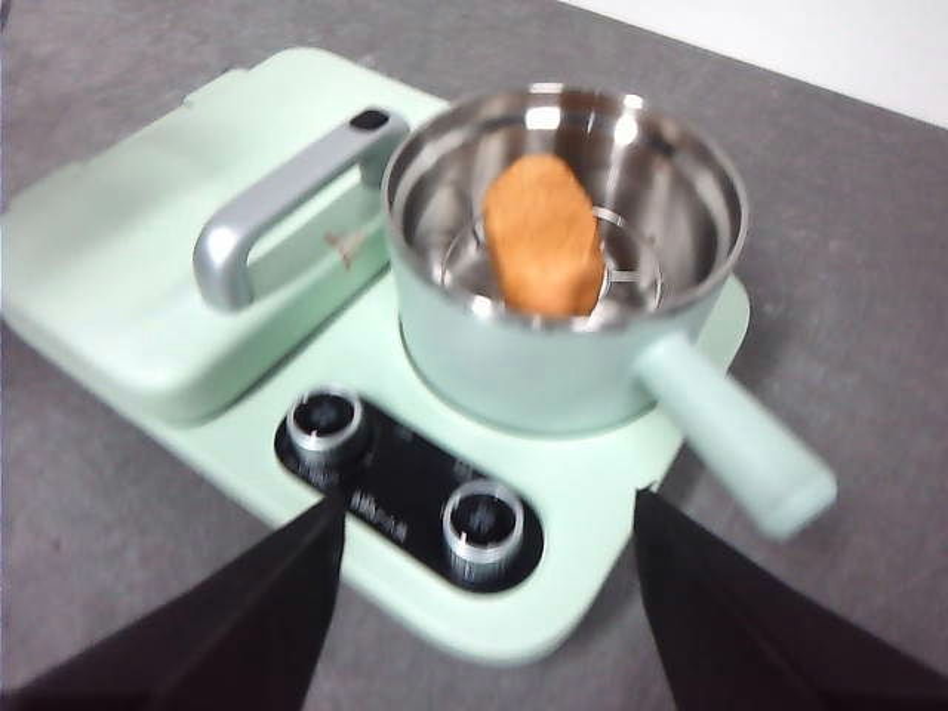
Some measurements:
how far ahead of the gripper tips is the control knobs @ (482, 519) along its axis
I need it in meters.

0.123 meters

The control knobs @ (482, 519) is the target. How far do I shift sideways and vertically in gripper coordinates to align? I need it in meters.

0.002 meters left; 0.088 meters down

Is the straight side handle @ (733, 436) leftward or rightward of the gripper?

right

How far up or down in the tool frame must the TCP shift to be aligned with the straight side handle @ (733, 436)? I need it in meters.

0.043 meters down

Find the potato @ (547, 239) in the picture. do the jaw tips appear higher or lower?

lower

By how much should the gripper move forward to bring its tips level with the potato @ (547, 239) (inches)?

6.9 inches

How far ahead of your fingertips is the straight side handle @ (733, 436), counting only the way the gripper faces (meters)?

0.111 meters

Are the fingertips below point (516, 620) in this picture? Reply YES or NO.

NO

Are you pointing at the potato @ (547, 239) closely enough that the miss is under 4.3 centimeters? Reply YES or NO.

YES

